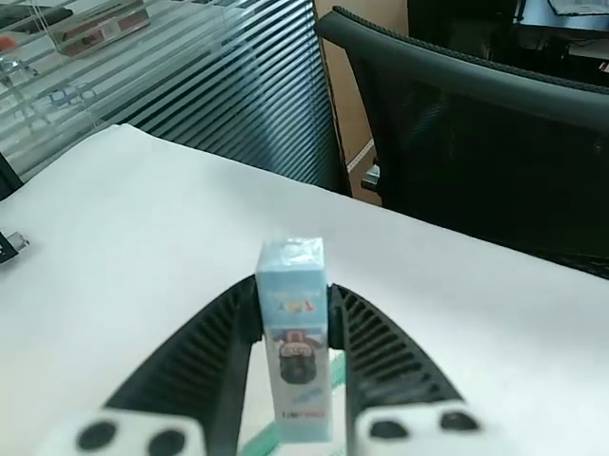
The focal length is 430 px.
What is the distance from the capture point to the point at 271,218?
44.1 cm

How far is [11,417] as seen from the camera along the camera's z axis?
339 millimetres

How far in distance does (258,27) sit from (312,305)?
0.89 m

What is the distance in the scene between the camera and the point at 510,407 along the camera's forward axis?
317 millimetres

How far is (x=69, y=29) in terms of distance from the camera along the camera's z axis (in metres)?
0.59

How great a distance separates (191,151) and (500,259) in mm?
369

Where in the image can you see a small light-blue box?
(293, 332)

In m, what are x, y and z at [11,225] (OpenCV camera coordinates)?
(-0.338, -0.003, 0.477)

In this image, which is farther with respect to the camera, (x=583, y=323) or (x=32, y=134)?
(x=32, y=134)

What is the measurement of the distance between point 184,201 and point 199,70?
0.43m

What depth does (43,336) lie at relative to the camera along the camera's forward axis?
0.38 metres

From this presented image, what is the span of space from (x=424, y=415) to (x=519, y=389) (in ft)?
0.96

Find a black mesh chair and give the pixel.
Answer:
[476,123]

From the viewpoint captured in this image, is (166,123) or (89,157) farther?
(166,123)

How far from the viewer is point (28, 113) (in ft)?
1.94

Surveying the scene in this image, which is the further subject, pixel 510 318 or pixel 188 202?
pixel 188 202

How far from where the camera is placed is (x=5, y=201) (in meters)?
0.50

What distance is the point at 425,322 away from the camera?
0.36 meters

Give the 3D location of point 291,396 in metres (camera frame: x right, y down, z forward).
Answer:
(-0.008, 0.056, 0.143)
